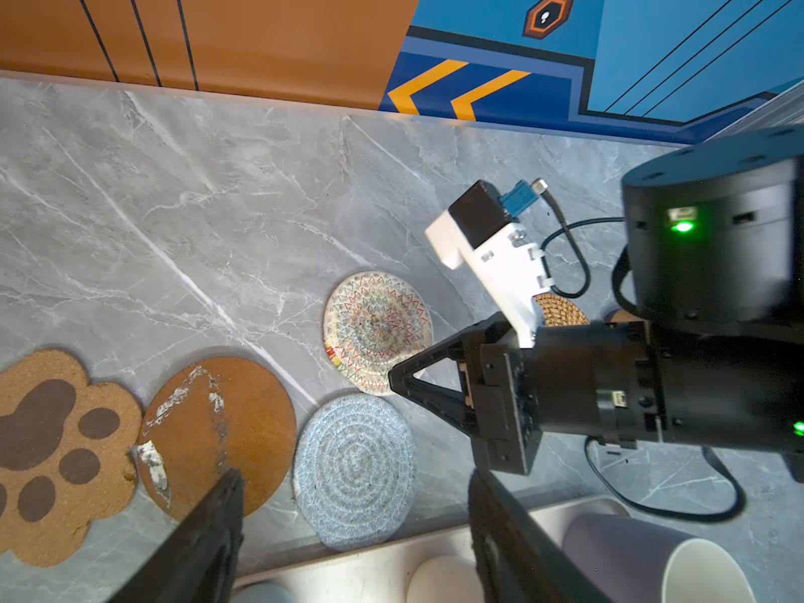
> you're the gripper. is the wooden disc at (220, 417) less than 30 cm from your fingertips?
yes
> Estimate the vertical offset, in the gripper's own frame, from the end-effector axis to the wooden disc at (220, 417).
down: 10.1 cm
